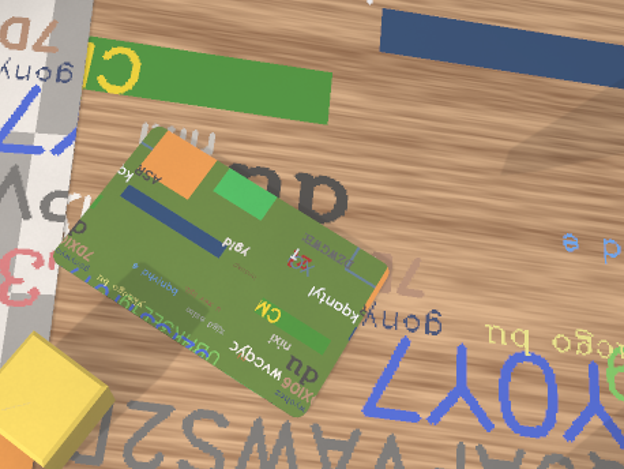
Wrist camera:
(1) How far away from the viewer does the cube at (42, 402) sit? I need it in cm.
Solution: 19.0 centimeters.
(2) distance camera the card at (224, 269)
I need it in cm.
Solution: 23.3 centimeters.
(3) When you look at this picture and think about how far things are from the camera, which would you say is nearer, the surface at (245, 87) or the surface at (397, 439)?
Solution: The surface at (397, 439).
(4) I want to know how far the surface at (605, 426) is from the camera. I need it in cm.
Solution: 23.4 centimeters.
